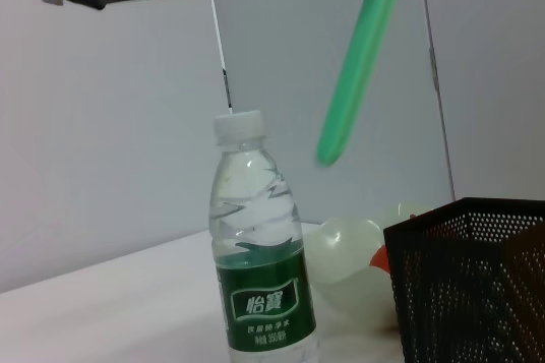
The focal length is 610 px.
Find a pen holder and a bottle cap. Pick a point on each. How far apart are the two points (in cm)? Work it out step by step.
Pen holder: pixel (491, 276), depth ≈ 26.7 cm
Bottle cap: pixel (234, 128), depth ≈ 39.4 cm
Difference across the image ≈ 14.6 cm
Depth difference = 39.4 - 26.7 = 12.7 cm
Distance = √(difference across the image² + depth difference²) = √(14.6² + 12.7²) = 19.4 cm
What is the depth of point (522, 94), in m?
0.60
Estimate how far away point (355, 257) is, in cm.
57.5
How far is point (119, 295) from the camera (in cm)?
66.0
